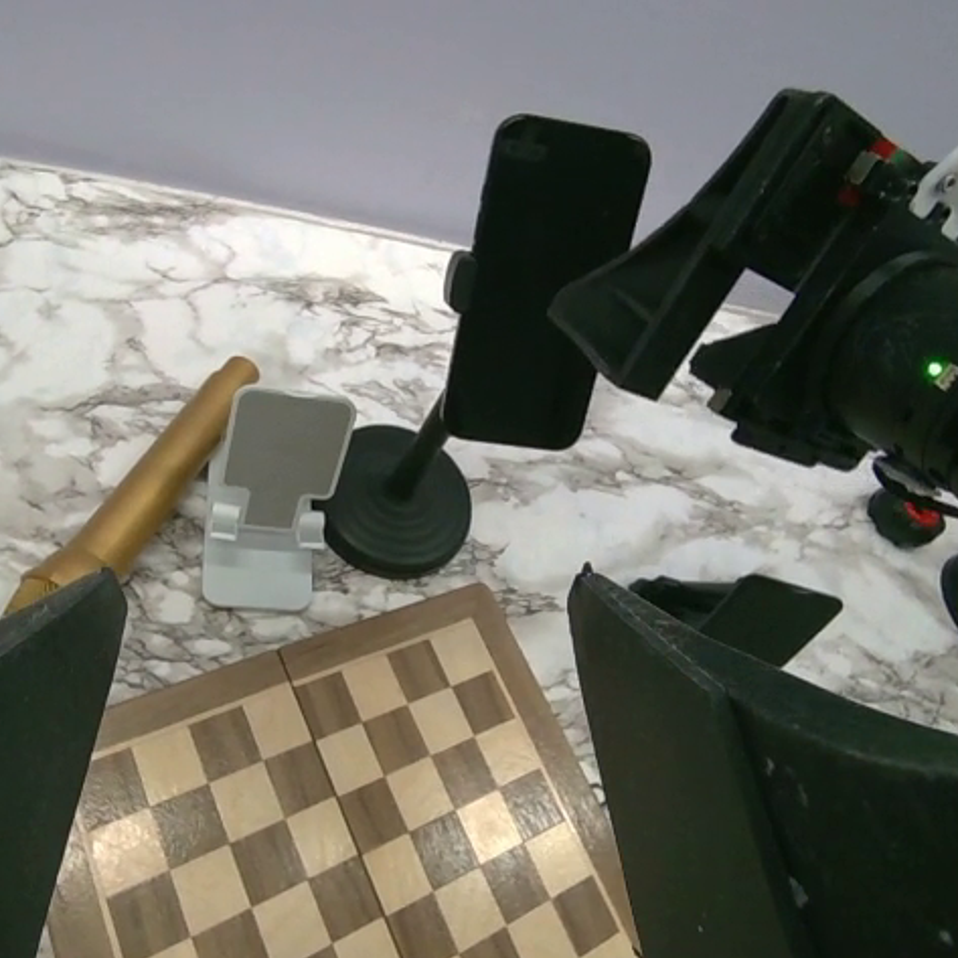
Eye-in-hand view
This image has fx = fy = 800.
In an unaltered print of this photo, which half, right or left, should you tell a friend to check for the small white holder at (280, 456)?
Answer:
Left.
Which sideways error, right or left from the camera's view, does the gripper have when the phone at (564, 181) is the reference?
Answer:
Left.
